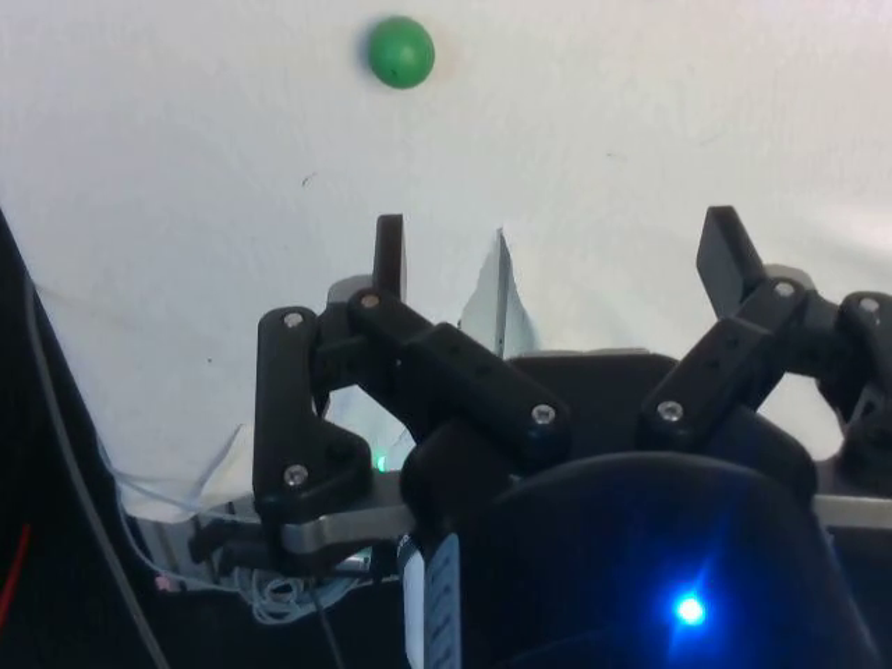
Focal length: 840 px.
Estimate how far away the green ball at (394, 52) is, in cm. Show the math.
Physical span ≈ 4.1 cm
Opposite edges: (370, 52), (434, 52)
Apparent span = 434 - 370 = 64 px
Depth = focal length · physical span / apparent span = 840 · 4.1 / 64 = 53.8 cm
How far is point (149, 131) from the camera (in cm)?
60.1
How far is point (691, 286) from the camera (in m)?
0.734
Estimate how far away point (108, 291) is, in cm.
69.7
